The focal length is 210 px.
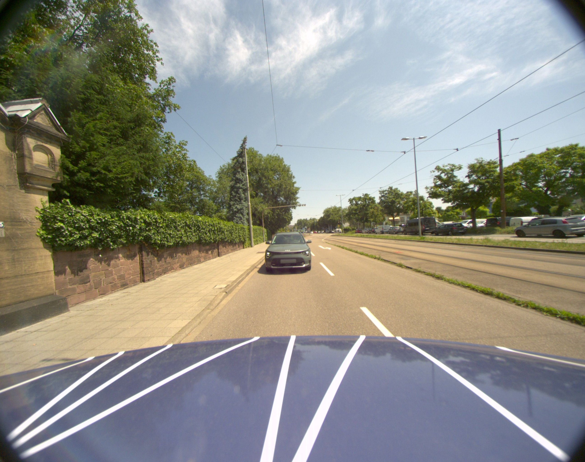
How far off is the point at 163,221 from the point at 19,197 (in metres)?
3.82

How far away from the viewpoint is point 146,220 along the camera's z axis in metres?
6.62

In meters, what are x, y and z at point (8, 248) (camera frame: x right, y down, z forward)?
(-4.88, 0.26, 3.52)

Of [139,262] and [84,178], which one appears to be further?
[139,262]

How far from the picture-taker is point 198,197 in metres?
29.9

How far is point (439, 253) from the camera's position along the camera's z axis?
1075cm

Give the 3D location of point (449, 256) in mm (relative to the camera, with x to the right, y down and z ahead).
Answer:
(7373, 1076, 9704)

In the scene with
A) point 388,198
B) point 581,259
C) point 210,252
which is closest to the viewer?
point 581,259

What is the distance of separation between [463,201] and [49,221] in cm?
3296

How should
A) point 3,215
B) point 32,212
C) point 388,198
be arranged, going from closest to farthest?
point 3,215 < point 32,212 < point 388,198

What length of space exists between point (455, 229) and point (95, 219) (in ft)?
102

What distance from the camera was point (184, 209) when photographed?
1070 inches

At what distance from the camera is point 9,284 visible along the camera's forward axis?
3485 mm

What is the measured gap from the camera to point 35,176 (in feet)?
12.6

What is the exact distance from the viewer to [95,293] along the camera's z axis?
5.04 meters

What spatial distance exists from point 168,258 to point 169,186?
422 centimetres

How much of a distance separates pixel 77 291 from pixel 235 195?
75.6ft

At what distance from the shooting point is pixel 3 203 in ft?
11.4

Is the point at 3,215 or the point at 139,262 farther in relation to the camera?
the point at 139,262

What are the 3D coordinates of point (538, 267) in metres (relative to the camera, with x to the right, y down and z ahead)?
(7.89, 1.10, 6.62)

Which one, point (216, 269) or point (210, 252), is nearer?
point (216, 269)

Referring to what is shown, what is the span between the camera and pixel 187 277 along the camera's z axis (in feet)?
26.0

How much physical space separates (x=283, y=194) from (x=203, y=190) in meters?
14.4
